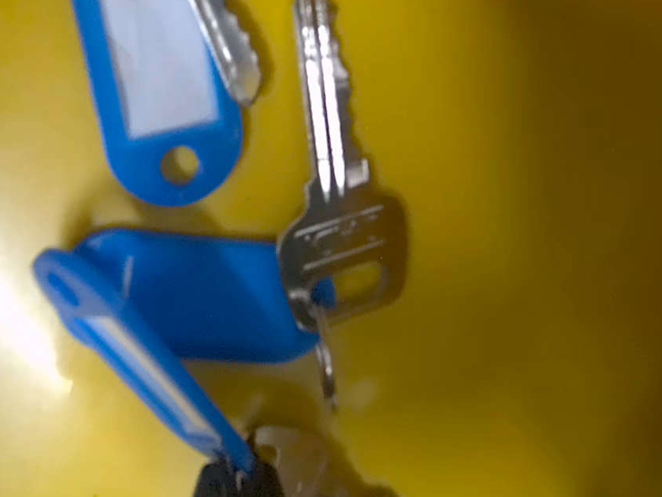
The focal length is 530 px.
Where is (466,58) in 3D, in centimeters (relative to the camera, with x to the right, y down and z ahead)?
(2.2, -3.0, 9.1)

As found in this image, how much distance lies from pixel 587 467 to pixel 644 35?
9.1cm

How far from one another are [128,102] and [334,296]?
0.05m

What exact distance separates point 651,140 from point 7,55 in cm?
11.3

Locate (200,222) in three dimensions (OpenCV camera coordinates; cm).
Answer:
(-2.3, -0.4, 8.8)

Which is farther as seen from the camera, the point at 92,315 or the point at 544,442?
the point at 544,442

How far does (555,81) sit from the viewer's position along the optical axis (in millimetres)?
98

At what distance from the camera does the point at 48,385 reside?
3.65 inches

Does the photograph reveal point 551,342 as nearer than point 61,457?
No

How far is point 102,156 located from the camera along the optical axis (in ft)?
0.26

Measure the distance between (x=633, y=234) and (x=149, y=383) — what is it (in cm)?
9.7

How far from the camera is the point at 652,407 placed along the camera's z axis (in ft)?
0.46

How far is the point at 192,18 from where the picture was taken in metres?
0.07

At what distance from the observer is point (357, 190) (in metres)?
0.09

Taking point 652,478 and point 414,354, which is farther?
point 652,478

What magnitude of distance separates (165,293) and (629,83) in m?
0.09

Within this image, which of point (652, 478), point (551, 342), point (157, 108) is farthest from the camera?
point (652, 478)

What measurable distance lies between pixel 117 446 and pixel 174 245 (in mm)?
43

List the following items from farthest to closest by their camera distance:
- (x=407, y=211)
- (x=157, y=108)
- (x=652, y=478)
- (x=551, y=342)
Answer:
(x=652, y=478), (x=551, y=342), (x=407, y=211), (x=157, y=108)

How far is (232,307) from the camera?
9.2 cm

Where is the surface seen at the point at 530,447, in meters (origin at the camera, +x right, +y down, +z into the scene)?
(0.042, 0.040, 0.134)

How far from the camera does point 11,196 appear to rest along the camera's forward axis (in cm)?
7.7

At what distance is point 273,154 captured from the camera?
3.42 inches
